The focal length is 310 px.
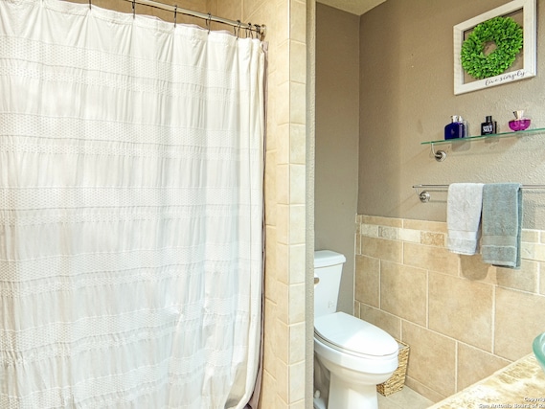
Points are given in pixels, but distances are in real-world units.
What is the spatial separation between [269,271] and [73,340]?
832 millimetres

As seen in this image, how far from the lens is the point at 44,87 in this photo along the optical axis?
3.59ft

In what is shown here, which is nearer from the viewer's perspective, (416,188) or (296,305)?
(296,305)

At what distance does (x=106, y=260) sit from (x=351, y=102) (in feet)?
6.24

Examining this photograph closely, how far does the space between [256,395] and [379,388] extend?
0.87m

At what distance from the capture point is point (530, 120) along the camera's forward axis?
1468mm

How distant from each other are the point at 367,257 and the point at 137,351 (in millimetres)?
1590

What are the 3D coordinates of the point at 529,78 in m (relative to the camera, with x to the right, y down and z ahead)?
(1.17, -0.58, 1.48)

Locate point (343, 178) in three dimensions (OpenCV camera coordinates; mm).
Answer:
(504, -185, 2273)

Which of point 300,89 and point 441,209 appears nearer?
point 300,89

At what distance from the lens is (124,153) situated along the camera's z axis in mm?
1231

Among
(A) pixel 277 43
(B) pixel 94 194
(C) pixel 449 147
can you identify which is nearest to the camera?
(B) pixel 94 194

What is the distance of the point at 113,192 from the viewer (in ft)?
3.99

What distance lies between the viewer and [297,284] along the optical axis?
1.37 m

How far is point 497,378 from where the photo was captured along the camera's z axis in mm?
875

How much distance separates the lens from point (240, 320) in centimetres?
147

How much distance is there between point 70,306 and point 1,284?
228 millimetres

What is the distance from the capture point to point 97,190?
119 cm

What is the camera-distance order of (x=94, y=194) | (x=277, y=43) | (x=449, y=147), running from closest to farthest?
(x=94, y=194), (x=277, y=43), (x=449, y=147)

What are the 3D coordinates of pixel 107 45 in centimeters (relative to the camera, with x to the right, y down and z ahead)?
(-63, -61, 119)

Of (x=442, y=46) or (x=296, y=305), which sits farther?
(x=442, y=46)

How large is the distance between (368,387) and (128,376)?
1.16 meters

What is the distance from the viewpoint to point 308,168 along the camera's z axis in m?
1.42
